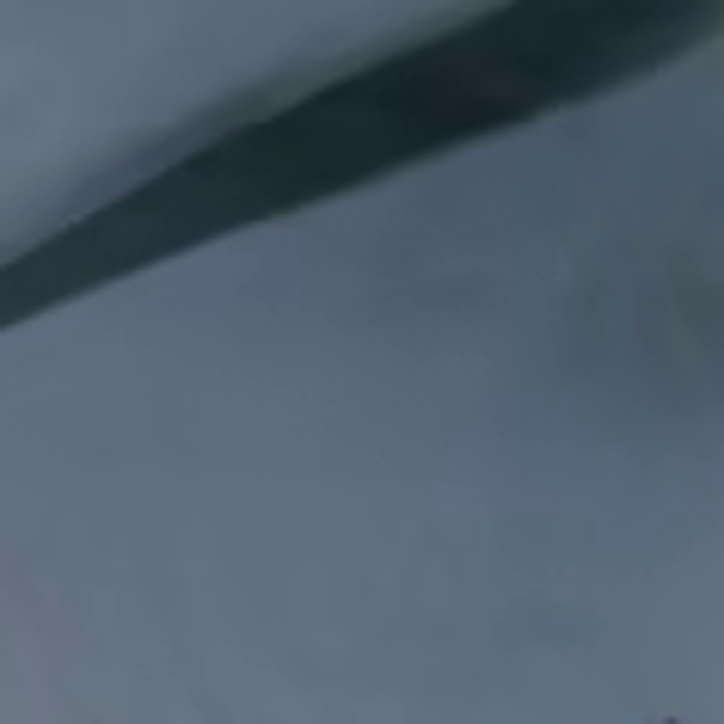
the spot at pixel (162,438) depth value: 302 millimeters
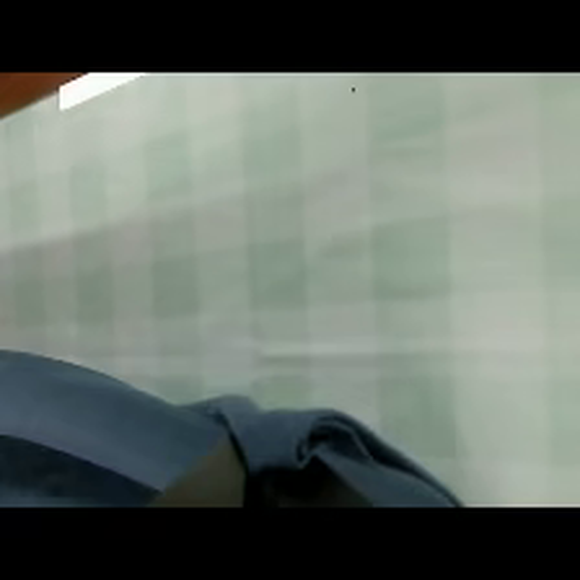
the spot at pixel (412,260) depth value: 286 millimeters
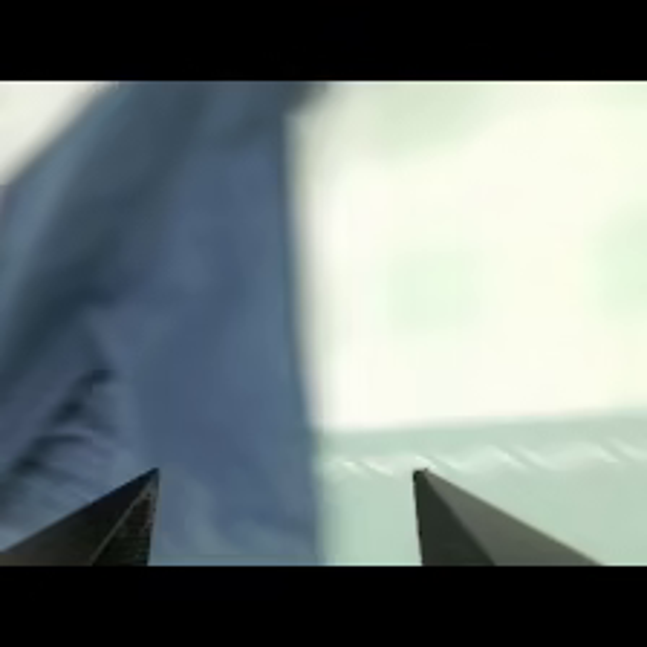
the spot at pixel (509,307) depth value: 269 millimeters
